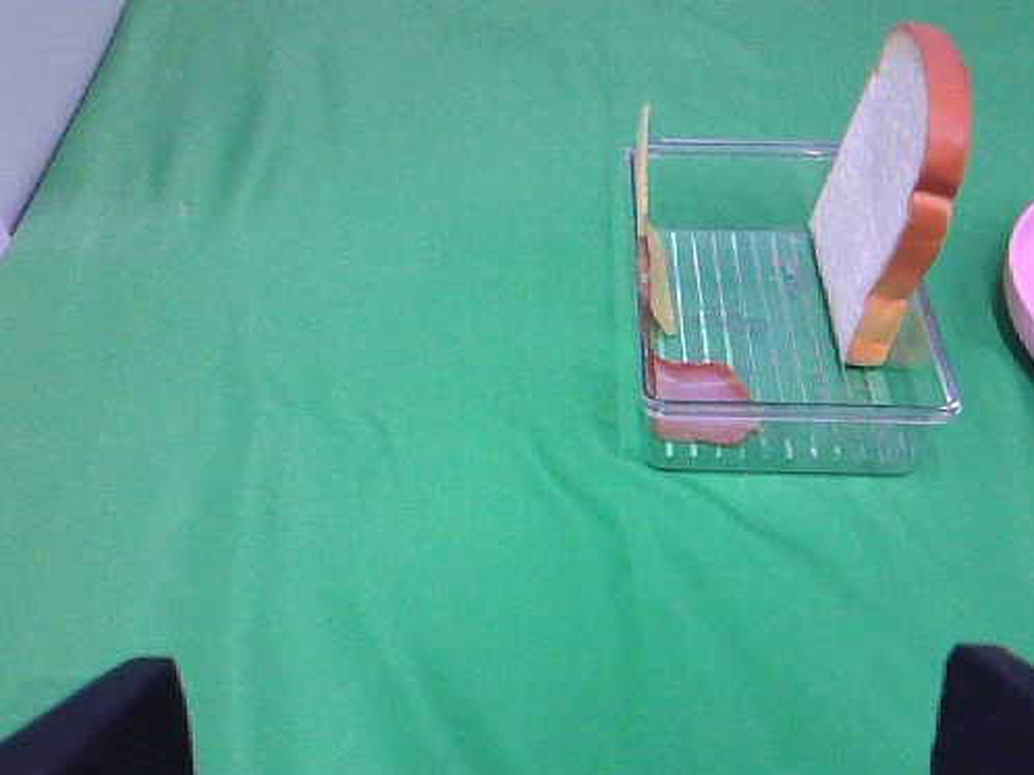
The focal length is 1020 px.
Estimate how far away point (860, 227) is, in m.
0.492
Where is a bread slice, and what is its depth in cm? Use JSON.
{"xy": [881, 219], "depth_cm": 46.5}
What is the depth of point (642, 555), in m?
0.433
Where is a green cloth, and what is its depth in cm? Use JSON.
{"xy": [561, 717], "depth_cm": 38.5}
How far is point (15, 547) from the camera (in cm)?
42.8
